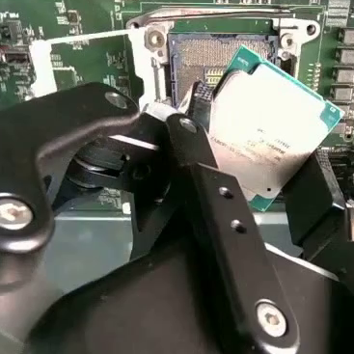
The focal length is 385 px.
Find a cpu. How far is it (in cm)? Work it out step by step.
Position in the image: (265, 120)
Edge pixels: (212, 99), (304, 160)
Size in pixels = sqrt((304 - 212)**2 + (160 - 99)**2) = 110 px
Actual size ~ 4.4 cm
Distance = focal length * actual size / size in pixels = 385 * 4.4 / 110 = 15.4 cm
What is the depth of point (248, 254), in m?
0.077
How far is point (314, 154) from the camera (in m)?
0.151
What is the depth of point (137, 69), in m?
0.203
